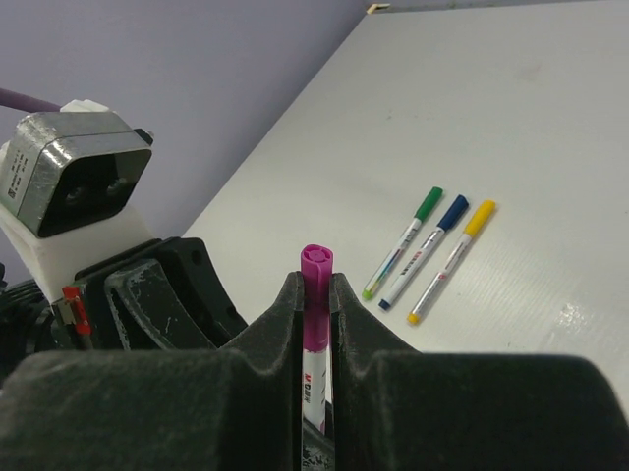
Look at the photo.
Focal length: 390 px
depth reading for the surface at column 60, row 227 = 0.143 m
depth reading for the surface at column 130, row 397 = 0.032 m
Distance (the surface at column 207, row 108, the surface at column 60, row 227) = 0.551 m
